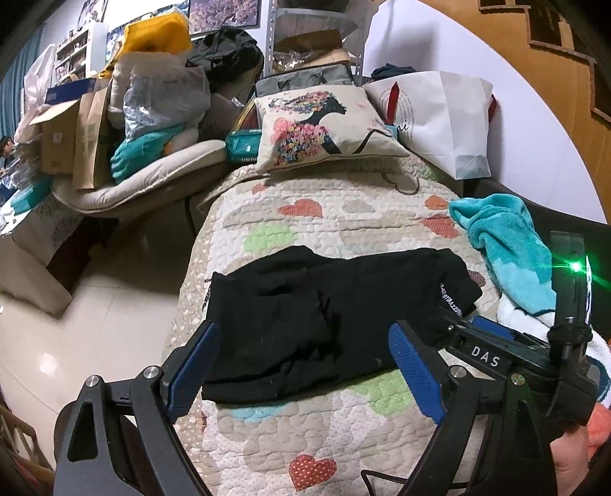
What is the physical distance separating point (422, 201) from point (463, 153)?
21.0 centimetres

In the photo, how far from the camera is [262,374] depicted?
0.711ft

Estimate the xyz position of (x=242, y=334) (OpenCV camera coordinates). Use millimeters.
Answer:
(-72, 88, 252)

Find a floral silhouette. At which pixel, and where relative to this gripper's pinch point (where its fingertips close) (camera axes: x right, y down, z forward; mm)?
(325, 126), offset (49, -350, 372)

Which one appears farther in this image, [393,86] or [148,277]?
[148,277]

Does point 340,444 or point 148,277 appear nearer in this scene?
point 340,444

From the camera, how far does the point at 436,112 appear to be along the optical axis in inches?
19.55

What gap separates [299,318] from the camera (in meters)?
0.246

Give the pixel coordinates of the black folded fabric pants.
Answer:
[328,321]

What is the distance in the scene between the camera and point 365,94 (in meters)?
0.629

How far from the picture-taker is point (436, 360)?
0.078 m

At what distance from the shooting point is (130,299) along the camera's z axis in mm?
698

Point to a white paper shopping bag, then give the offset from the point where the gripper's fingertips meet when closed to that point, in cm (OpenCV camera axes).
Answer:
[443, 115], offset (39.0, -43.5, 35.4)

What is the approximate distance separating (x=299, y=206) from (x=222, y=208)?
0.177 m

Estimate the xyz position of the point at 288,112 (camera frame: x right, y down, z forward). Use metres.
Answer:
(-0.043, -0.376, 0.527)

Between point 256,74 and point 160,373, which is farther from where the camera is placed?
point 256,74

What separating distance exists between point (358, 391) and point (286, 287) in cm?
16.2

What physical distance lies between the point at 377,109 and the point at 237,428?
87.3 centimetres

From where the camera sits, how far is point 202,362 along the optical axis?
0.091 m

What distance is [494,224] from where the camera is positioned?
1.127ft
